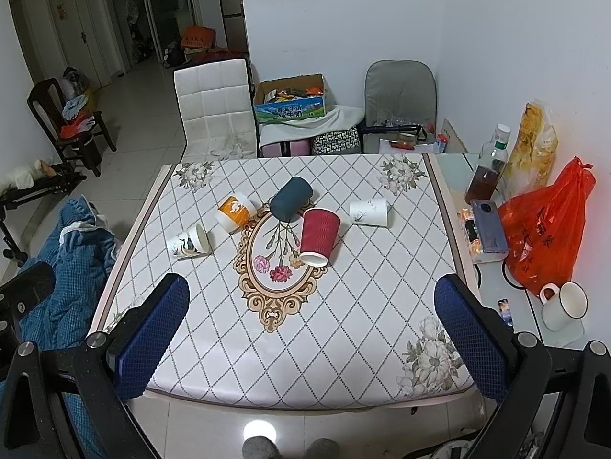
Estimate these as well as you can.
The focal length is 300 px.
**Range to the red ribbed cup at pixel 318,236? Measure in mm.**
Depth: 637mm.

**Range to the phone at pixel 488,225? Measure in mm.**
Depth: 618mm.

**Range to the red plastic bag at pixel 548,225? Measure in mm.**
Depth: 488mm.

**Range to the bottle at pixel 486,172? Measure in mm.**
Depth: 688mm.

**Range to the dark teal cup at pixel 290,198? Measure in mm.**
Depth: 725mm.

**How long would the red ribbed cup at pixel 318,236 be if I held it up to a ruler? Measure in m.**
Looks like 0.133m.

